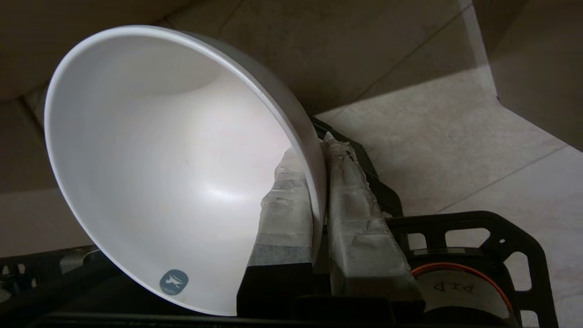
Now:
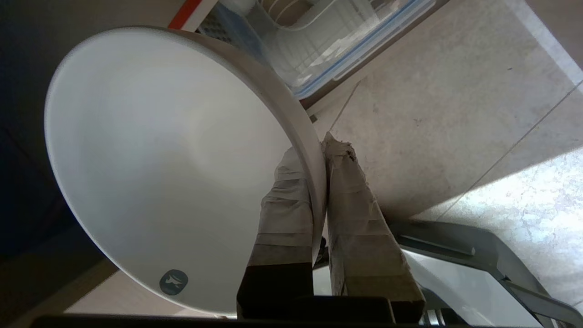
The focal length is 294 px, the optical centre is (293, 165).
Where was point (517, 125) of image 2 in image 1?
[408, 41]
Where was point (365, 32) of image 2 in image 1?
out of view
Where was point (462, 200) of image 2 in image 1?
[346, 111]
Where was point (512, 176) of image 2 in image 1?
[392, 94]
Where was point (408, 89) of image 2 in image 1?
out of view
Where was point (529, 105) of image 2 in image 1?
[422, 21]
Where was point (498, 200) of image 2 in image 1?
[375, 117]
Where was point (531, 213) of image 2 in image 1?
[398, 135]
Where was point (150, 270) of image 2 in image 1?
moved
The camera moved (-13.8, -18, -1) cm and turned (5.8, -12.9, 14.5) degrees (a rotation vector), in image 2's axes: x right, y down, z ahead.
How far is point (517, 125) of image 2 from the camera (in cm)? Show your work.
In image 1: (408, 41)
Lens distortion: small
Without the rotation = (408, 41) rotated by (-5.8, 12.9, -14.5) degrees = (450, 29)
Disparity in y = 29 − 125 = -96 px
Pixels from centre = 29 − 165 = -136 px
Depth = (focal length × move down − pixels from centre × move ahead) ÷ disparity = (294 × (-18) − (-136) × (-1)) ÷ (-96) = (-5292 − 136) ÷ (-96) = -5428 ÷ (-96) = 56.5 cm
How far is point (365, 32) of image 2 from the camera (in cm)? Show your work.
In image 1: out of view, so can't triangulate
Depth by eye ≈ 34.4 cm
